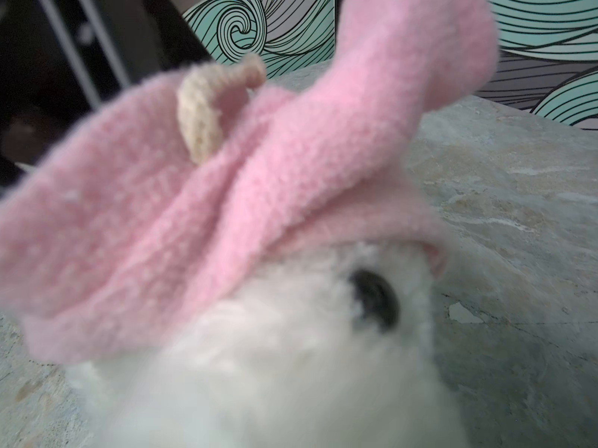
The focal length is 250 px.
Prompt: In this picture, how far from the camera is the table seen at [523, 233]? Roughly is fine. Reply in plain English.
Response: Close to 23 cm.

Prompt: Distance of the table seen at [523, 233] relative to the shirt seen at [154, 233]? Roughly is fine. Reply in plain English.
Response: The distance is about 29 cm.

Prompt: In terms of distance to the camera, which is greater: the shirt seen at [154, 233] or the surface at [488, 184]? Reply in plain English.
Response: The surface at [488, 184] lies farther out.

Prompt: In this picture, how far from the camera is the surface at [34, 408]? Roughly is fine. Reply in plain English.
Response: 17 cm or so.

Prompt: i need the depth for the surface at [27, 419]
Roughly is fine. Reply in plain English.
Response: I'd estimate 17 cm.

